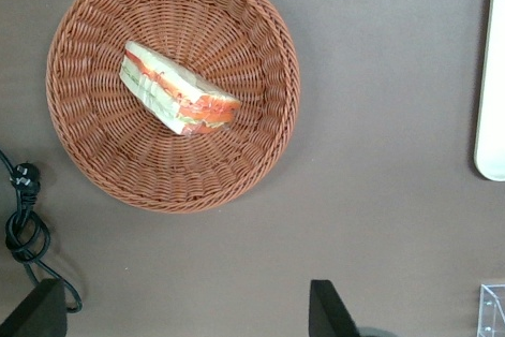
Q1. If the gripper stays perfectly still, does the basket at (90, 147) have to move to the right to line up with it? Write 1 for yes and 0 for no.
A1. 1

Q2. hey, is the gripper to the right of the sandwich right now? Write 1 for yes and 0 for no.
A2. 1

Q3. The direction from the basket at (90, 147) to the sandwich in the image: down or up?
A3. up

